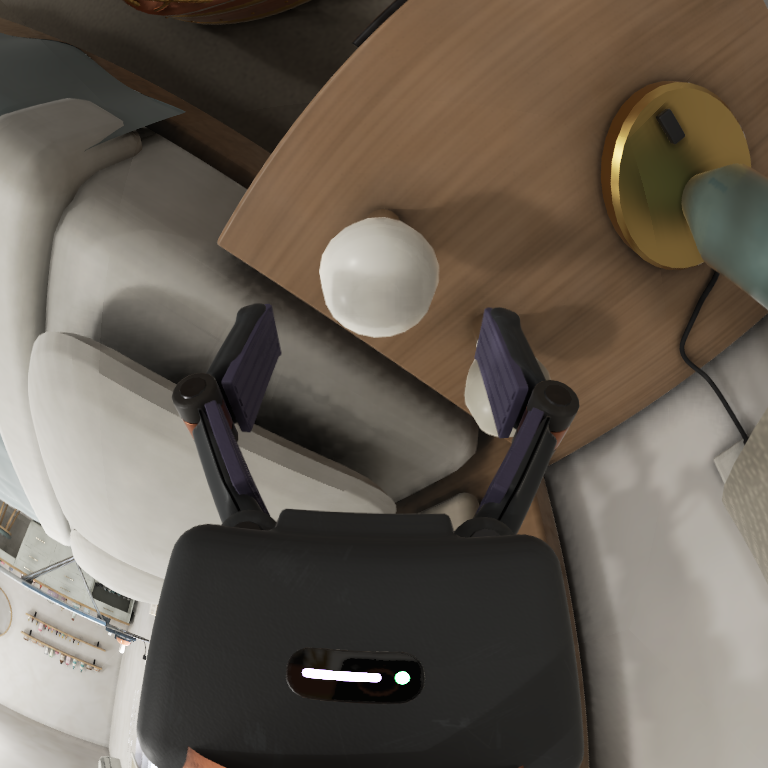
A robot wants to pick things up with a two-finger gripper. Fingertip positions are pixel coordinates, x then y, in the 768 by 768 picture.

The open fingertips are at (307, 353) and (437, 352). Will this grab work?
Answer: No

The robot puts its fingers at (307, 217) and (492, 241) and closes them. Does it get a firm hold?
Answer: No

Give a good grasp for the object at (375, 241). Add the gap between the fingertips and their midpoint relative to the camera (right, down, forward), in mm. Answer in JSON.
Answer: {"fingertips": [[303, 263], [456, 275]], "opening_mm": 77, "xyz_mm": [-2, -58, 174]}

